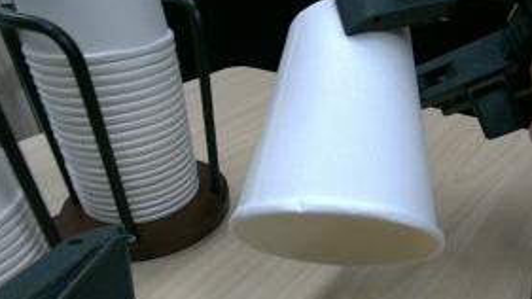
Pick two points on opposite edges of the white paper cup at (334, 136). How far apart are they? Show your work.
Actual span ≈ 6.0 cm
Opposite edges: (267, 115), (429, 166)
Span in pixels = √((429 − 267)² + (166 − 115)²) = 170 px
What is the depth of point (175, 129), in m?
0.235
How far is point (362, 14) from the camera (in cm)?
14.1
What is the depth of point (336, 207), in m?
0.120
